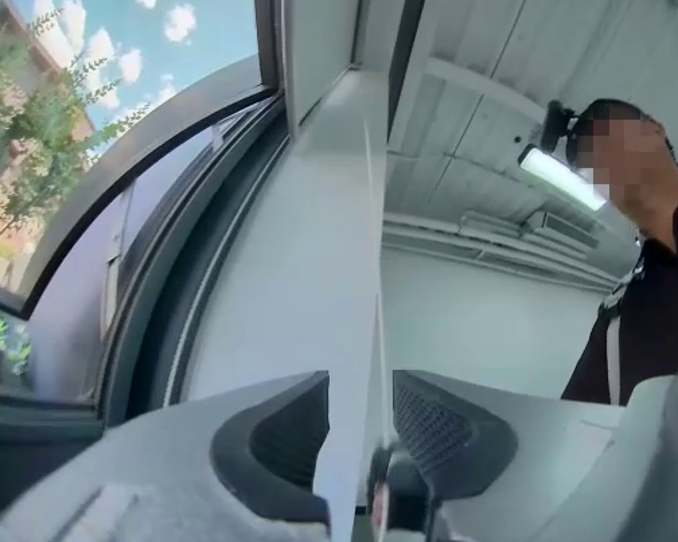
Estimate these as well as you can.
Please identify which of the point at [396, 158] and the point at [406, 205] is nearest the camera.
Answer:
point at [396, 158]
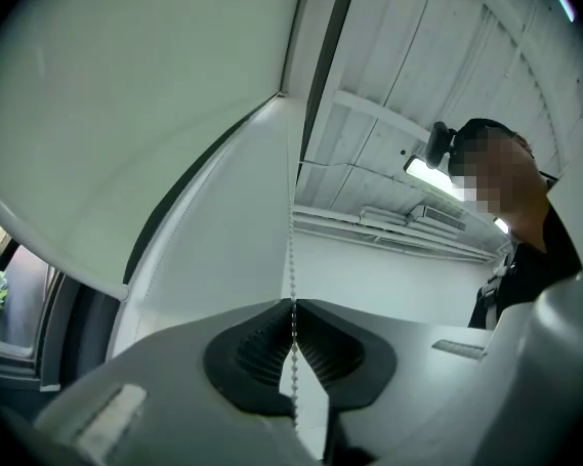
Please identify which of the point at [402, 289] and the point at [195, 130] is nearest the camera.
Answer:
point at [195, 130]
